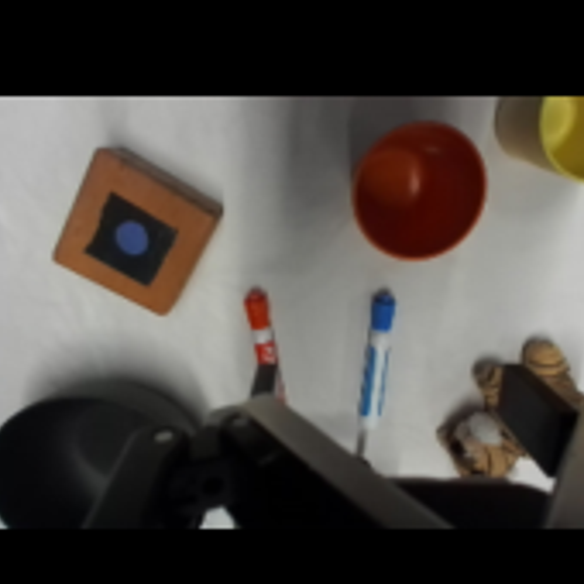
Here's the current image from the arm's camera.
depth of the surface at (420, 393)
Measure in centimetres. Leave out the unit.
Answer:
37.7
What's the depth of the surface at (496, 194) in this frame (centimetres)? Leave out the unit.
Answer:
32.6
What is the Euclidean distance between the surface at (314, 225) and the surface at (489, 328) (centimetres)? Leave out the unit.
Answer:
17.9
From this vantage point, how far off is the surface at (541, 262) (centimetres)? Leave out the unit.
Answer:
34.1
